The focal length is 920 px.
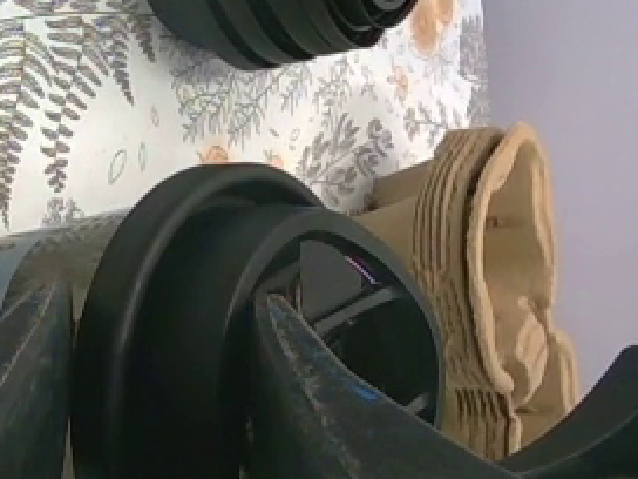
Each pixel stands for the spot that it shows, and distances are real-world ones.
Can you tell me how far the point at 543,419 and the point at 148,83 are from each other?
302 millimetres

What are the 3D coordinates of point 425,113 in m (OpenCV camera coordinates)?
(0.057, -0.069, 0.517)

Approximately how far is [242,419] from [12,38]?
5.75 inches

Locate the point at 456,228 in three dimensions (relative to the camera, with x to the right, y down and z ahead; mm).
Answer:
(52, -4, 374)

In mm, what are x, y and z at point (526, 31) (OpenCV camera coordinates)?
(139, -142, 652)

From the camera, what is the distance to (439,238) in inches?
14.81

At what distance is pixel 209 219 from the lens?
0.155 m

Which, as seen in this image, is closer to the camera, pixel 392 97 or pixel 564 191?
pixel 392 97

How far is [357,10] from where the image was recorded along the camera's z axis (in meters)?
0.275

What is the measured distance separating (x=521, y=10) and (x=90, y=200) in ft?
1.501

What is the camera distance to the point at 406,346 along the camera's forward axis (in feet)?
0.599

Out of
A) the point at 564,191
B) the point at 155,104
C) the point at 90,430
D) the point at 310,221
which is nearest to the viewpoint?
the point at 90,430

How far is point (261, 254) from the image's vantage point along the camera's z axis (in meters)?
0.148

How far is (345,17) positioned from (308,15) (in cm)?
1.4

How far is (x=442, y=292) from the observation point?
15.00 inches

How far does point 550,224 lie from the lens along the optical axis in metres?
0.458

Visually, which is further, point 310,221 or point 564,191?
point 564,191

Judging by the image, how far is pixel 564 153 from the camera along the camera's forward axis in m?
0.656

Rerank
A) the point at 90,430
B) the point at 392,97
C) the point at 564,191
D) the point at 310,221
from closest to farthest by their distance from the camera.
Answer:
the point at 90,430 < the point at 310,221 < the point at 392,97 < the point at 564,191

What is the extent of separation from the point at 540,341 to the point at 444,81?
171mm

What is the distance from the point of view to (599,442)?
23.5 centimetres

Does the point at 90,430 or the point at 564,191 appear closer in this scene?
the point at 90,430
